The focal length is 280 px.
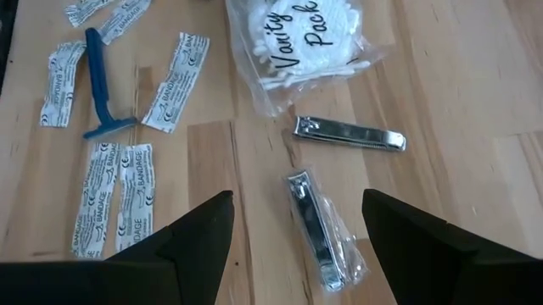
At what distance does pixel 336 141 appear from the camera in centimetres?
19.6

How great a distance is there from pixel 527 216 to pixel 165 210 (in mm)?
244

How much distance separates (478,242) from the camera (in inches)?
2.52

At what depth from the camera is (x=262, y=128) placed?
8.37 inches

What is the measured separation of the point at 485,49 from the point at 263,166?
19.1 centimetres

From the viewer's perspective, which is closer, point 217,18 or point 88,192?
point 88,192

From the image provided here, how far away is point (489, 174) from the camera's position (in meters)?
0.182

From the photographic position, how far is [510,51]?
0.669 feet

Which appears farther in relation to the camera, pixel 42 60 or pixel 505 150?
pixel 42 60

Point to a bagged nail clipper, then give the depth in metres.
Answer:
(321, 233), 0.179 metres

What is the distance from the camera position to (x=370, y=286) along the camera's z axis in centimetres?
17.3

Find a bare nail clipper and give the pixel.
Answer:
(349,134)

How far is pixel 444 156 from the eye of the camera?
18.9 cm

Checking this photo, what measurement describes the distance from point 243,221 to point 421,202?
122 millimetres

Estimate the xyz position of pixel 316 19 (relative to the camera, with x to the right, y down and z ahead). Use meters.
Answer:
(0.027, -0.092, 0.190)

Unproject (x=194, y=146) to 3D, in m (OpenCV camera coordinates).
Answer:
(-0.065, -0.004, 0.216)

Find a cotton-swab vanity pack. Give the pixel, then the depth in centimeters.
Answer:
(297, 42), 19.3 centimeters

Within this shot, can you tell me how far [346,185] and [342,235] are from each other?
0.034m

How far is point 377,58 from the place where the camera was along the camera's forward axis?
0.709ft

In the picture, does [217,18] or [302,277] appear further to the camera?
[217,18]
